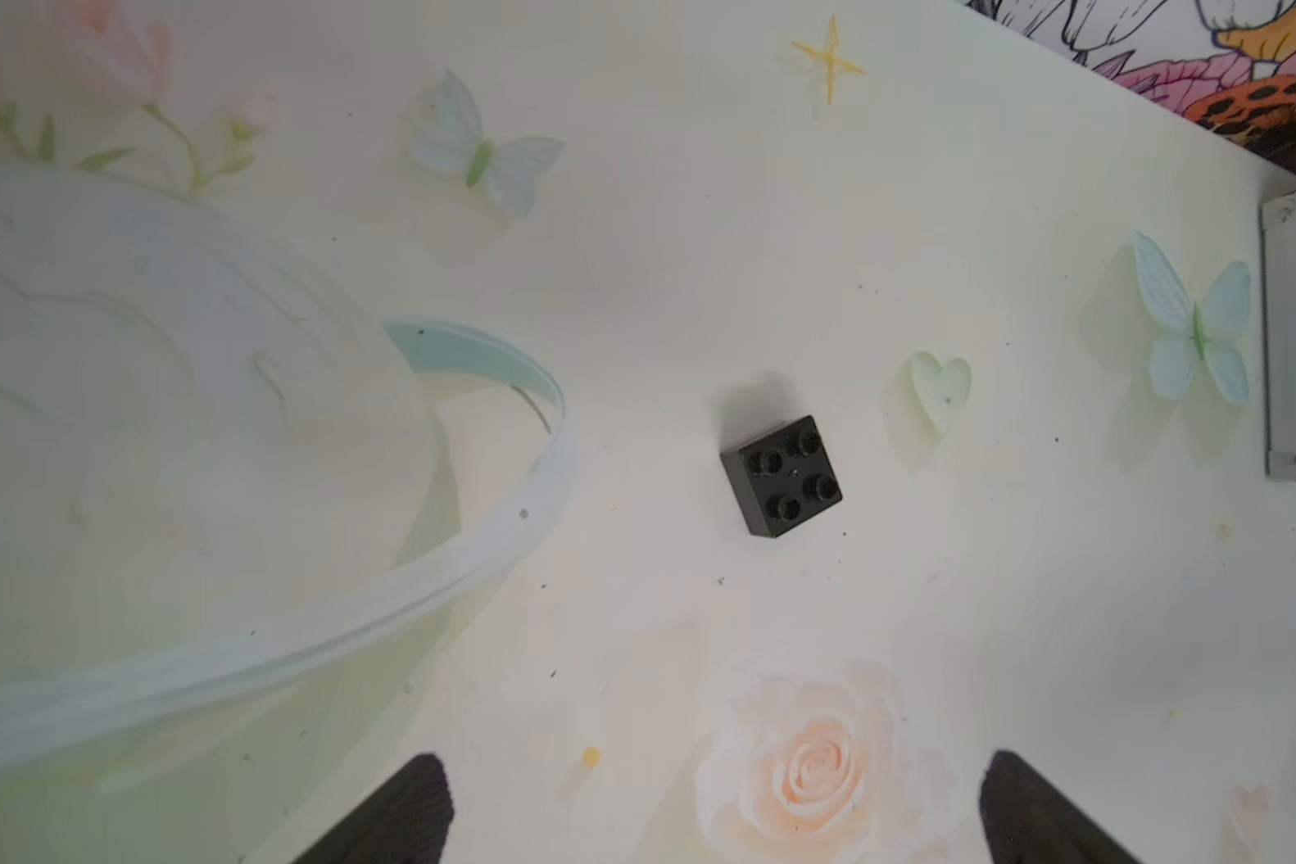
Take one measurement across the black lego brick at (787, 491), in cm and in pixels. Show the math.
Actual span ≈ 3.2 cm
Opposite edges: (765, 433), (800, 524)
Apparent span = sqrt((800 - 765)^2 + (524 - 433)^2) = 97 px
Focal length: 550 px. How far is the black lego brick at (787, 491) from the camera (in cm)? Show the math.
Depth = focal length * actual span / apparent span = 550 * 3.2 / 97 = 18.1 cm
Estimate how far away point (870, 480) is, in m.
0.233
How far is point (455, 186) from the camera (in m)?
0.180
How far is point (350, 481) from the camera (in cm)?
16.6
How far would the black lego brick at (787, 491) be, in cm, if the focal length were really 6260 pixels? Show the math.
Depth = focal length * actual span / apparent span = 6260 * 3.2 / 97 = 206.5 cm
